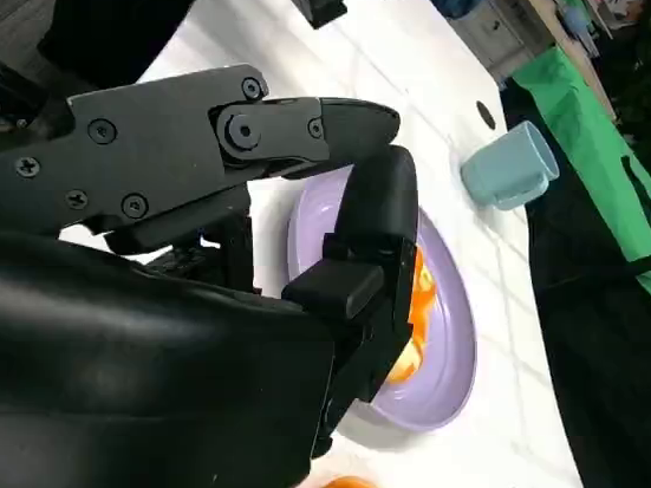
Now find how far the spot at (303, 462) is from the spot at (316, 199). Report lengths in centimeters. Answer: 26.5 cm
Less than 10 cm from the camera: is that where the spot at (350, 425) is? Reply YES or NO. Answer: NO
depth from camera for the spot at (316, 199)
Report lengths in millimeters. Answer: 329 mm
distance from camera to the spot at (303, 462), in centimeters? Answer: 7.2 cm
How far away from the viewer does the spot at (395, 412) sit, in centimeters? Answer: 28.2 cm
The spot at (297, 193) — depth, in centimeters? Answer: 33.7 cm
